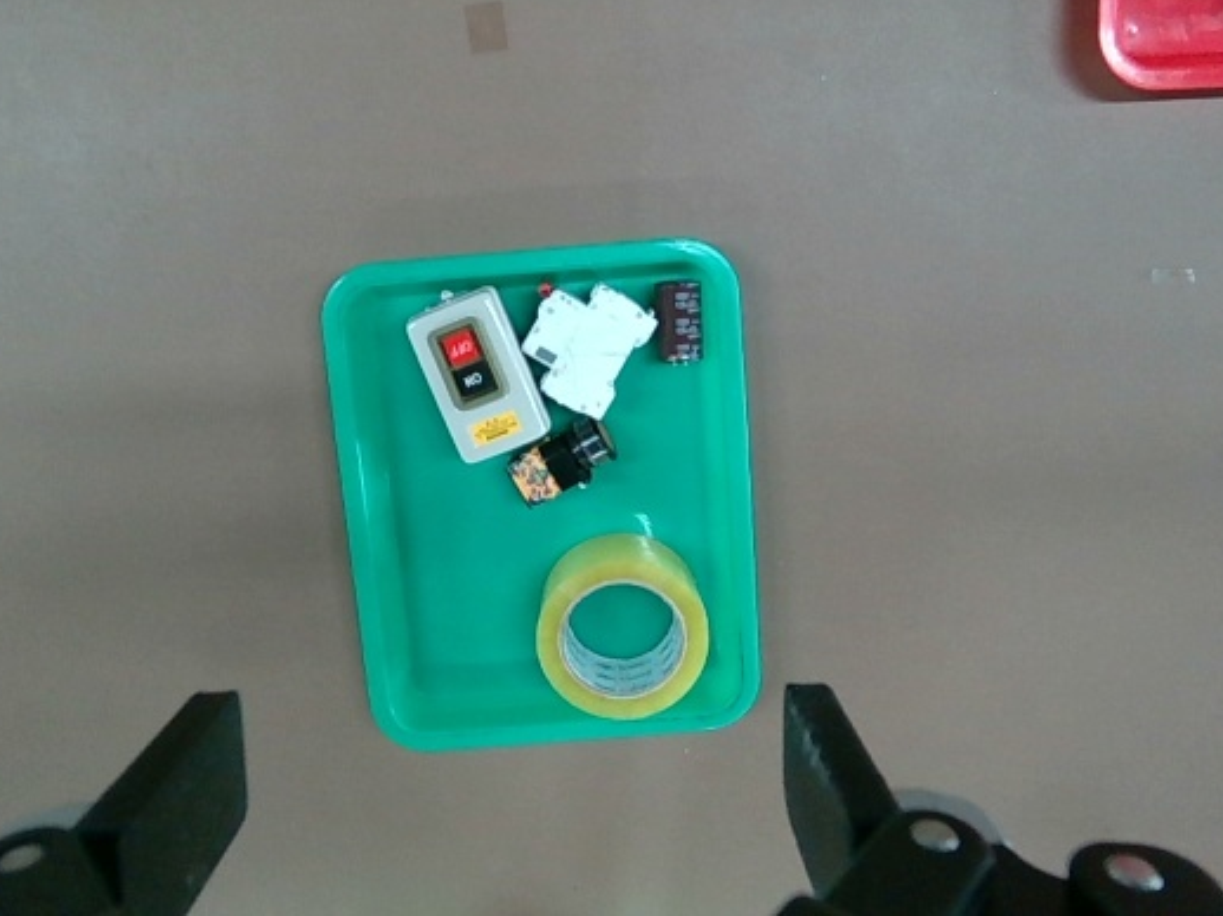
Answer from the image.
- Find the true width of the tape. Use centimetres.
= 10.8
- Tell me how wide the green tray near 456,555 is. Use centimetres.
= 26.5
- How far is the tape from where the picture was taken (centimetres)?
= 60.6
